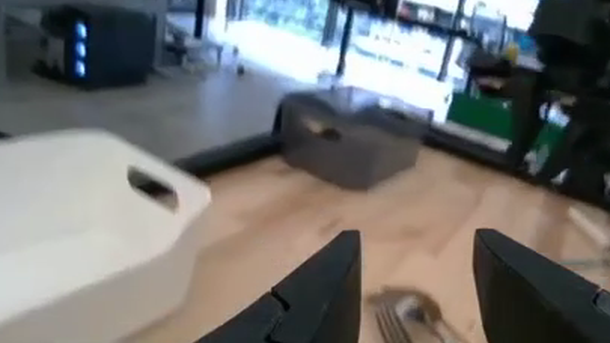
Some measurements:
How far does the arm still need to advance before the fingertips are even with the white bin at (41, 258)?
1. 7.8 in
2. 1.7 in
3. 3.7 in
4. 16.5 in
1. 7.8 in
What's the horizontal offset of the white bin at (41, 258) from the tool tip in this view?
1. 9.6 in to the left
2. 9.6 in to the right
1. 9.6 in to the left
